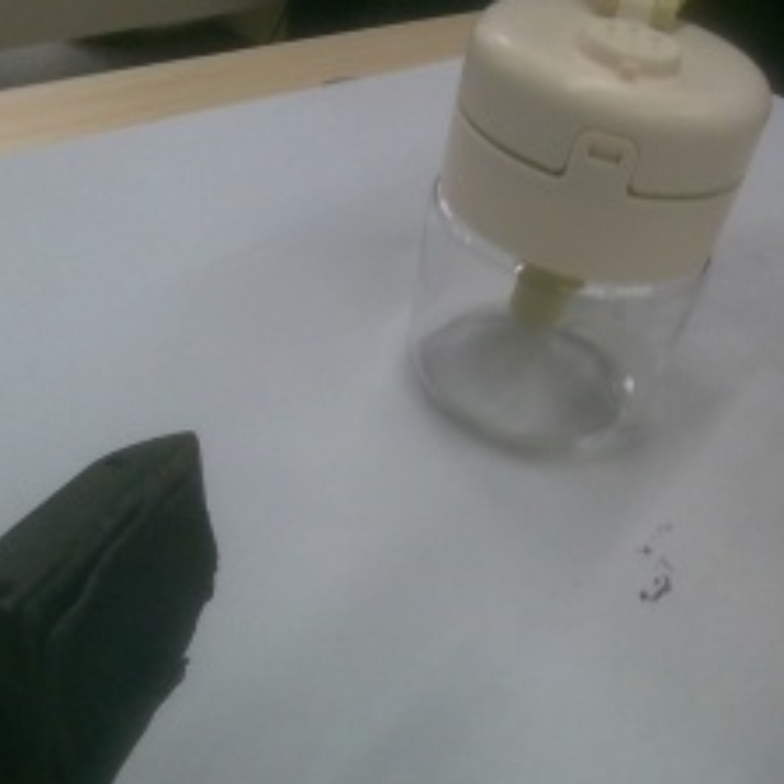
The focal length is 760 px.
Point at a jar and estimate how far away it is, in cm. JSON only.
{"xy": [586, 211], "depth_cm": 17.9}
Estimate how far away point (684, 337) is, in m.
0.305
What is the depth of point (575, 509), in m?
0.231
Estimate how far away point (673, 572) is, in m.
0.220
